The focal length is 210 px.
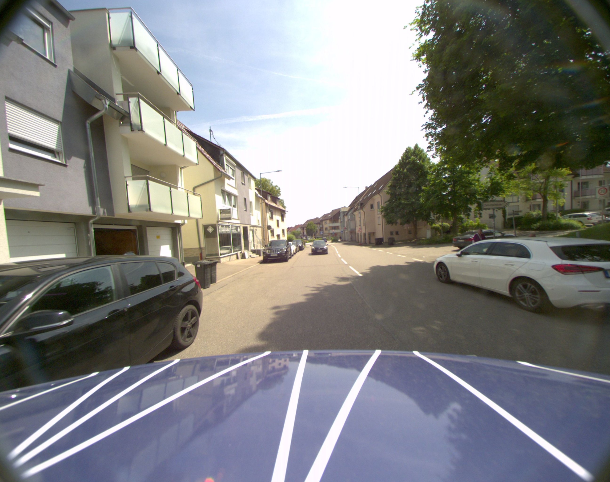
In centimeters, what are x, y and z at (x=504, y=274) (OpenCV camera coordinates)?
(422, 67, 456)

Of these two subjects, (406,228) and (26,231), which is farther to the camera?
(406,228)

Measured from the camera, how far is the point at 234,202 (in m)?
18.7

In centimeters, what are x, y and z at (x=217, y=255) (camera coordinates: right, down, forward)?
(-685, 96, 1645)

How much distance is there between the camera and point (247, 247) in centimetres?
2098

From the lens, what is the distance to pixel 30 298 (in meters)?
1.71

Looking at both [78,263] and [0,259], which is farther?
[78,263]

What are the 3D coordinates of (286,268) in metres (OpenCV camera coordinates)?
(-1.18, 1.55, 12.97)

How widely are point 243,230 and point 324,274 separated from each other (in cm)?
1316

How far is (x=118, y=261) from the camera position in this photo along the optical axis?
29.9ft

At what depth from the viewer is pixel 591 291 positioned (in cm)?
341

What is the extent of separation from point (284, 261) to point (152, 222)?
33.8ft

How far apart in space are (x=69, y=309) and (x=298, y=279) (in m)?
6.86

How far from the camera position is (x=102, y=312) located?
2034 millimetres

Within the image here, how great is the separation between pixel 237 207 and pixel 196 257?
234 inches

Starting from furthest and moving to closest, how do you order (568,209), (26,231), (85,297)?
1. (568,209)
2. (26,231)
3. (85,297)

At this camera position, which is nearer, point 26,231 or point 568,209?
point 26,231

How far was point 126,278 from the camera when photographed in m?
2.55

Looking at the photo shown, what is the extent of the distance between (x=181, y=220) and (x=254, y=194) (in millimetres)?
14437

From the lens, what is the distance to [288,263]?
16.3m

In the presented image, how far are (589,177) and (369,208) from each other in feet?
95.7

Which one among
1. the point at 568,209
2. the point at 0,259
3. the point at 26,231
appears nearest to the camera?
the point at 0,259

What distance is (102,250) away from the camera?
9242 mm
